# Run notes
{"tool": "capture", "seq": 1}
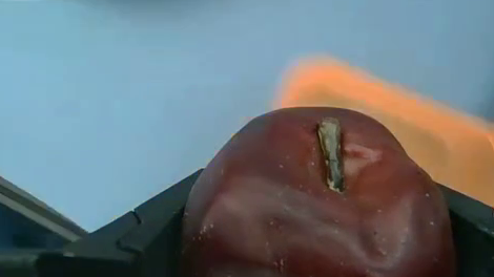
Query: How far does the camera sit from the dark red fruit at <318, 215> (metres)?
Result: about 0.064 meters
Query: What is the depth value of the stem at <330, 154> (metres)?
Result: about 0.071 meters
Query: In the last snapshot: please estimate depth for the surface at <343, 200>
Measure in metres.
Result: about 0.066 meters
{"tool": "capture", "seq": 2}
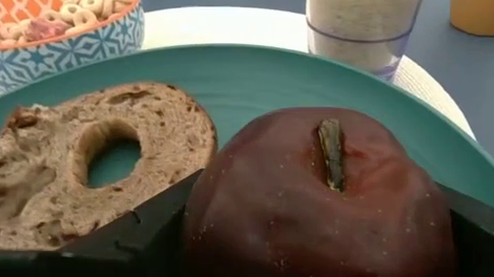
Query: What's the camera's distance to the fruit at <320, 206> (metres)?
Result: about 0.064 meters
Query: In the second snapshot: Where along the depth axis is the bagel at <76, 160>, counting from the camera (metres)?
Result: about 0.154 meters
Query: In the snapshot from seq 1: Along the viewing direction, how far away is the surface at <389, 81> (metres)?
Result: about 0.215 meters
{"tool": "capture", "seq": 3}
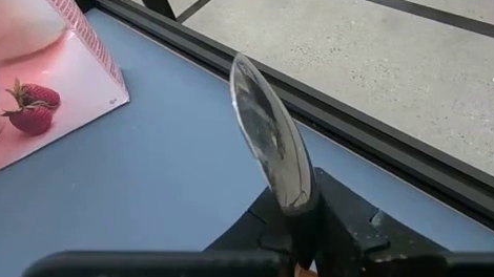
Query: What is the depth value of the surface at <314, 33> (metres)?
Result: about 1.502 meters
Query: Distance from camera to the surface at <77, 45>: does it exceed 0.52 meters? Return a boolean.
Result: false
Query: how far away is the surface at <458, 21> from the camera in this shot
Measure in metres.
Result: about 1.345 meters
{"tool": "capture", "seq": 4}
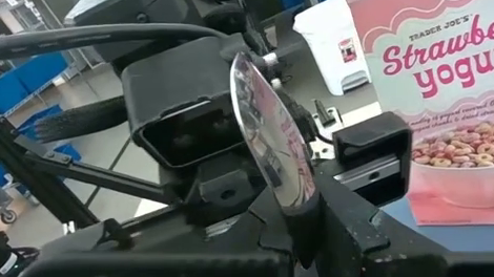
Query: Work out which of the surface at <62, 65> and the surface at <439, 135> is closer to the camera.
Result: the surface at <439, 135>
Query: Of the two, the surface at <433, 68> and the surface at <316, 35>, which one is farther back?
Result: the surface at <316, 35>
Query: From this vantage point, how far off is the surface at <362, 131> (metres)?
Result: about 0.173 meters
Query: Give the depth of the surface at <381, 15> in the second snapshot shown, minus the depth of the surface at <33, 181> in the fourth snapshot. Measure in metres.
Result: -0.326 meters
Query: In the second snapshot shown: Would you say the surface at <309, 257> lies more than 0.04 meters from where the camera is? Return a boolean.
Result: true
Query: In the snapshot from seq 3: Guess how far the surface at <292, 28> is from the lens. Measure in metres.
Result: about 1.554 meters
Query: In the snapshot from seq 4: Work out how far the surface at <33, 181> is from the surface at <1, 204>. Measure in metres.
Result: about 3.374 meters
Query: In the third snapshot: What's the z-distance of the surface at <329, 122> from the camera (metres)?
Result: about 0.235 meters
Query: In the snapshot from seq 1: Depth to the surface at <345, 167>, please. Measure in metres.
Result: about 0.071 meters
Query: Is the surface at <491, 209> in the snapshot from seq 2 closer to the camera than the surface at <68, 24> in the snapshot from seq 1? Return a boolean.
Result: true
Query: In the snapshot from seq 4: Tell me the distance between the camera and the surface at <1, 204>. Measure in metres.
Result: about 3.222 meters
